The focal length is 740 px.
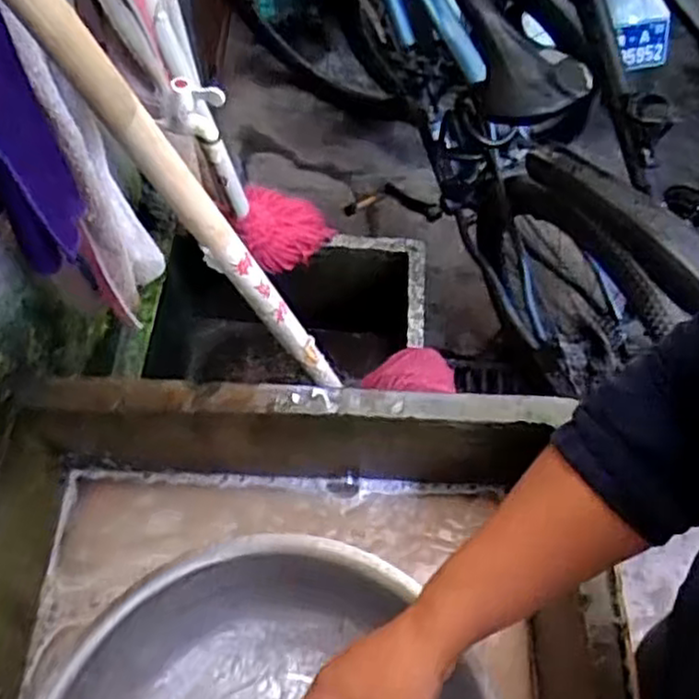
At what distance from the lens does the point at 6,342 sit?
0.76 meters

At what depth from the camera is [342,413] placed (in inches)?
28.63

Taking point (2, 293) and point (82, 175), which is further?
point (2, 293)

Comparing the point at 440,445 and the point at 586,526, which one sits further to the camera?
the point at 440,445

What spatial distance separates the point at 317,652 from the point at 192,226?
42.5 centimetres

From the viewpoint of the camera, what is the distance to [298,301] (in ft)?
4.18

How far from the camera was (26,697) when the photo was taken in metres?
0.72

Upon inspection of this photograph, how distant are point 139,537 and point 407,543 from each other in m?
0.30

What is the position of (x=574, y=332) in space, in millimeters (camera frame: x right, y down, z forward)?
(393, -29, 1272)

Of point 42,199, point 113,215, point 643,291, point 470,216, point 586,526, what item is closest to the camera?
point 586,526

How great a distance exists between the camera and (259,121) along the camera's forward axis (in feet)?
6.01

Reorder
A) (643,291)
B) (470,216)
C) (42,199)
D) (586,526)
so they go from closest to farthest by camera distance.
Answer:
(586,526)
(42,199)
(643,291)
(470,216)

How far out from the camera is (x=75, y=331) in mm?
922

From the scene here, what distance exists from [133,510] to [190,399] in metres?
0.20

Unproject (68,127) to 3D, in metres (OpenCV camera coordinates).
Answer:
(-0.220, -0.174, 0.593)

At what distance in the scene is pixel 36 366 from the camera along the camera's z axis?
82.1 centimetres

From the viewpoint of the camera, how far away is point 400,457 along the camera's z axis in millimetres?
800

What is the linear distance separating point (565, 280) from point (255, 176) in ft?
2.81

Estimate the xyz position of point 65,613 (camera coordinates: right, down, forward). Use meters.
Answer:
(-0.294, 0.276, 0.770)

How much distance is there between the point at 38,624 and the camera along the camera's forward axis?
760 millimetres

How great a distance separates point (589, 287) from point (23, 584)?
39.00 inches

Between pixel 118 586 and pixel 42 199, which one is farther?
pixel 118 586

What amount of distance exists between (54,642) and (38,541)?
10.3 cm
